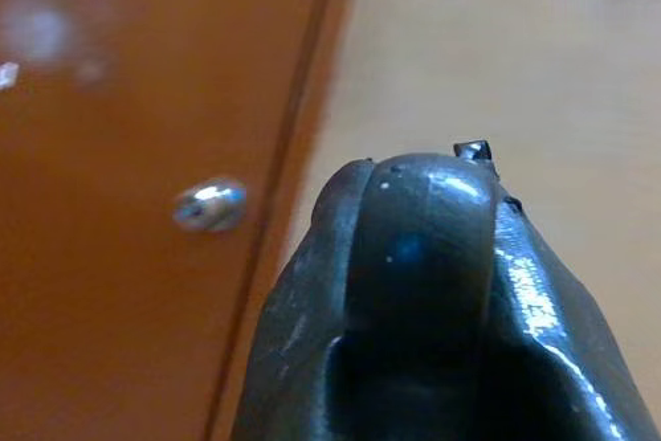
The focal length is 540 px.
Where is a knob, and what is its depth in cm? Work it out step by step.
Location: (207, 204)
Edges: (209, 182), (209, 231)
Span in the image = 231 - 182 = 49 px
True span ≈ 5.4 cm
Depth = focal length · true span / span in the image = 540 · 5.4 / 49 = 59.5 cm
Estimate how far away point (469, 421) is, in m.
0.060
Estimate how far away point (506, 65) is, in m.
0.536
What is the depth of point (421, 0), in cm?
56.4
